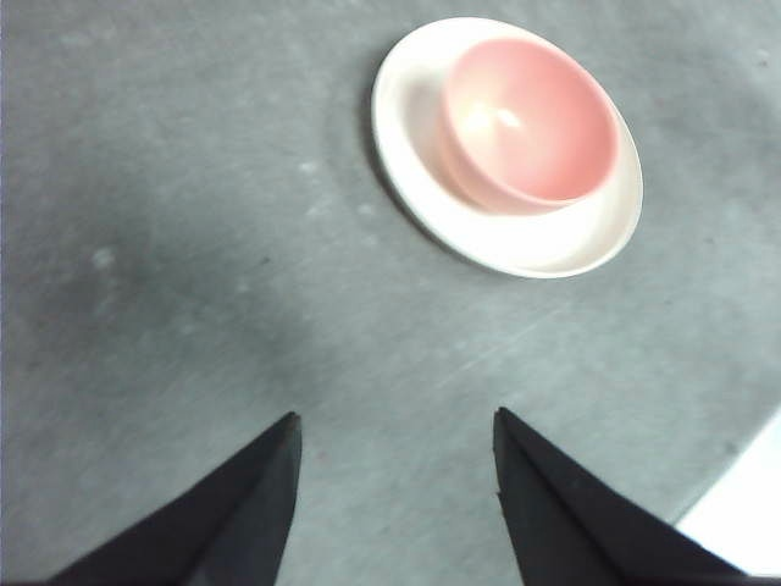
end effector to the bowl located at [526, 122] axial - 321 millimeters.
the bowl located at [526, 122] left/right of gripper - Right.
